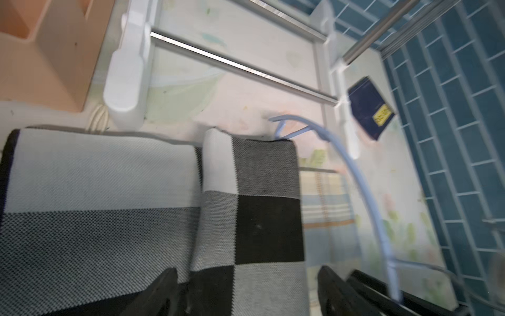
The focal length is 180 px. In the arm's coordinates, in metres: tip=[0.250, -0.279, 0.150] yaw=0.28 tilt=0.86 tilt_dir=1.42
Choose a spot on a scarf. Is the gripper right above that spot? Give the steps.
Scarf: at (109, 191)
Spot straight below the gripper: (203, 248)
Gap right in the image ≈ -0.094 m
Gap up in the image ≈ 0.053 m
Image right, in the arm's axes = (cos(yaw), sin(yaw)) = (cos(0.28), sin(0.28)) = (0.961, 0.276)
Image up, in the arm's axes = (-sin(yaw), cos(yaw)) = (-0.276, 0.961)
Move = gap right * image right + gap up * image up = -0.094 * (0.961, 0.276) + 0.053 * (-0.276, 0.961) = (-0.105, 0.025) m
New position = tip + move = (0.250, -0.279) + (-0.105, 0.025) = (0.145, -0.254) m
Distance to move = sqrt((-0.105)^2 + 0.025^2) = 0.108 m
Lined up (within 0.02 m)? 0.108 >= 0.02, so no
